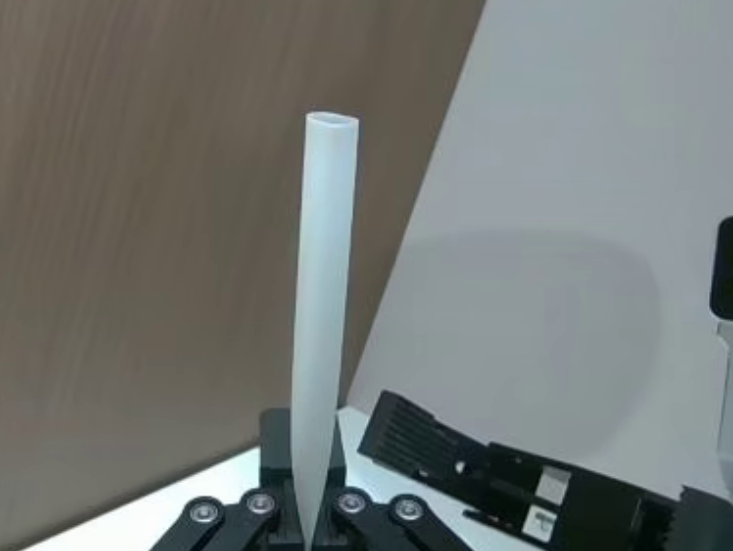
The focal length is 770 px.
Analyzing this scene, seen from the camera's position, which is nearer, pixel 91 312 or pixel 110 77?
pixel 110 77

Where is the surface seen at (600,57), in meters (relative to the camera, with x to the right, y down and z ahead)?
(0.204, -0.192, 0.704)

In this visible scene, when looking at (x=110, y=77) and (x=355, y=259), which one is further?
(x=355, y=259)

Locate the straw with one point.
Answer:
(324,300)

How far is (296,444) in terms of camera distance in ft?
0.543

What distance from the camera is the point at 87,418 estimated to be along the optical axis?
0.457 metres

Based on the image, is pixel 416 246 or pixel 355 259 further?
pixel 416 246

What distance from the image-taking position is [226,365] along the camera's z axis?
0.583 meters

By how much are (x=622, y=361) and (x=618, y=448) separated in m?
0.079

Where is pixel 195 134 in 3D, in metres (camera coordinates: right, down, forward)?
(-0.100, -0.082, 0.439)

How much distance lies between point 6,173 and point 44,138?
24 millimetres

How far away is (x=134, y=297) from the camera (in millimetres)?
449

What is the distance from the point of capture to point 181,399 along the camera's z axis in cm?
54.5

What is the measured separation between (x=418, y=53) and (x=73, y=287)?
0.382 metres

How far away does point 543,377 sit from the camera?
0.753m

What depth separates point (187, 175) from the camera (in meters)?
0.448

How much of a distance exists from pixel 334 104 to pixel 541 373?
0.342m

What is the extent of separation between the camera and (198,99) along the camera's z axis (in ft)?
1.413
